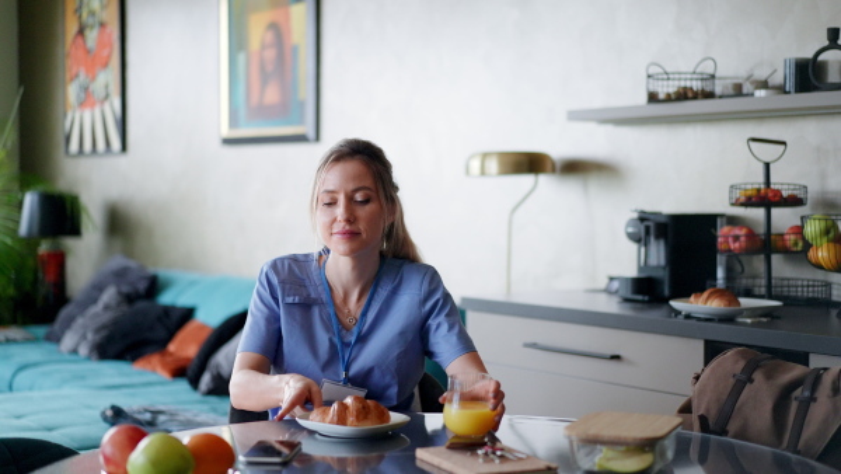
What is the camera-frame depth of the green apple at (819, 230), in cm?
258.4
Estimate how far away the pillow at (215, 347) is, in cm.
386.9
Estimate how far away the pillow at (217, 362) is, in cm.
375.8
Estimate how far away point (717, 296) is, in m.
2.535
